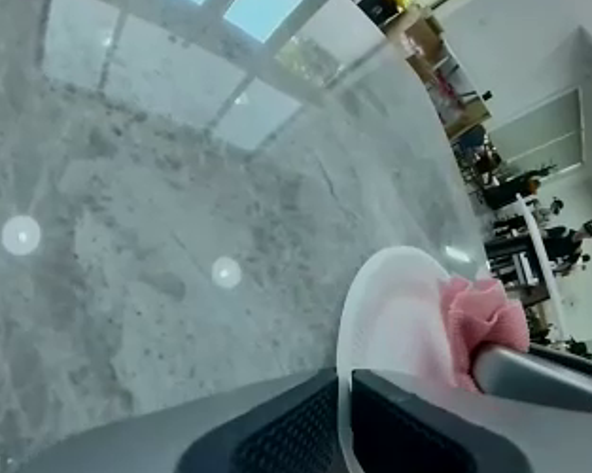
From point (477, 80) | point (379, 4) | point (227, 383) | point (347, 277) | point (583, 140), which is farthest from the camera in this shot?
point (583, 140)

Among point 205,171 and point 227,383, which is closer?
point 227,383

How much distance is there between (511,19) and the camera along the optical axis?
2130mm

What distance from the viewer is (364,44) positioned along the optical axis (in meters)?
0.310

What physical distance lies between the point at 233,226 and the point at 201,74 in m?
0.078

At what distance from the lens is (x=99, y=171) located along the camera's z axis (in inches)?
3.40

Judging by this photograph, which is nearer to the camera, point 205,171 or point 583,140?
point 205,171

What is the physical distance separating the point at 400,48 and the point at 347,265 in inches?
110.63

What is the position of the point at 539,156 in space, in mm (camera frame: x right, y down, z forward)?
(4948, -1694, 4442)

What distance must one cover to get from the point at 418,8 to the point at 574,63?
262.2 centimetres

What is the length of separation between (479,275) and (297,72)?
12.08 inches

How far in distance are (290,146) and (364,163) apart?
0.233ft

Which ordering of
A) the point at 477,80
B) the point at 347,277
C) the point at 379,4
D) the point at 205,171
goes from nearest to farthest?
the point at 205,171, the point at 347,277, the point at 379,4, the point at 477,80

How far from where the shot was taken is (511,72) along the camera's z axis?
2.807 m

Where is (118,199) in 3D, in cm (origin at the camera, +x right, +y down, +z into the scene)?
(-5.9, -1.2, 8.8)

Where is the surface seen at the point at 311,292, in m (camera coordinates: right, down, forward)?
(0.007, 0.026, 0.129)

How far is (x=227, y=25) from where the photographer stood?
152 mm

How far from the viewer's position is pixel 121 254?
8.4 centimetres

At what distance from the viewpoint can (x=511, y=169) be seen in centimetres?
487.4

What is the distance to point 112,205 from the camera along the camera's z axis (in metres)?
0.087

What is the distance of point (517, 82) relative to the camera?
2.935 metres

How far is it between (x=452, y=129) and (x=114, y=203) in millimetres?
3886

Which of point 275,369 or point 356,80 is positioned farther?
point 356,80
